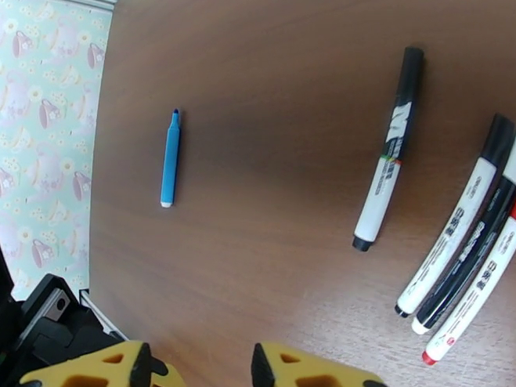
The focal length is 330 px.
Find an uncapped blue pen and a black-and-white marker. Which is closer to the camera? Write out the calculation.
Uncapped blue pen: at (171, 156), depth: about 40.4 cm
Black-and-white marker: at (387, 153), depth: about 19.0 cm
Depths: 19.0 < 40.4
Closer to the camera: black-and-white marker
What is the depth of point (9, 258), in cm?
62.7
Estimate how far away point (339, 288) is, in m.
0.229
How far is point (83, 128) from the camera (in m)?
0.728
